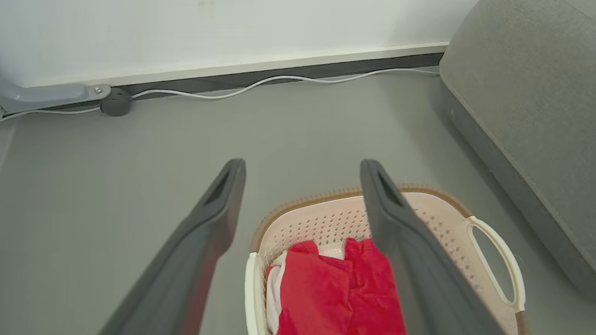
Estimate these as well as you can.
pixel (379,308) observed depth: 394 millimetres
pixel (185,171) depth estimate: 504 millimetres
pixel (523,260) vs pixel (344,45) closest: pixel (523,260)
